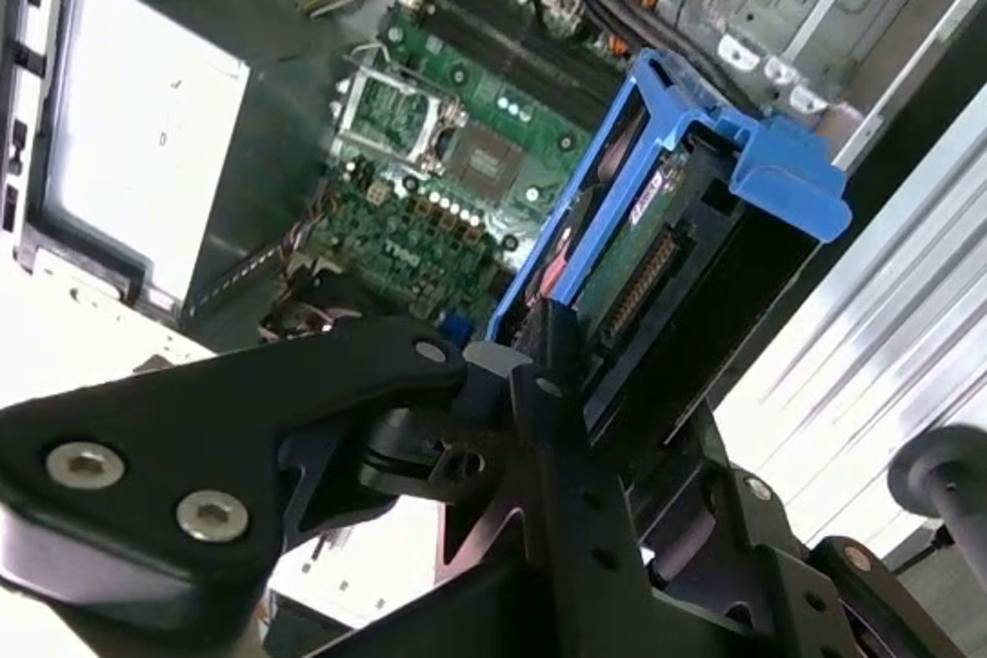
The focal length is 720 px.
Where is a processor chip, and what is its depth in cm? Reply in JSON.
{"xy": [488, 162], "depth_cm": 45.2}
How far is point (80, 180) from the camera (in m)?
0.344
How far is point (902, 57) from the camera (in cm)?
35.2
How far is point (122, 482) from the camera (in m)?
0.067
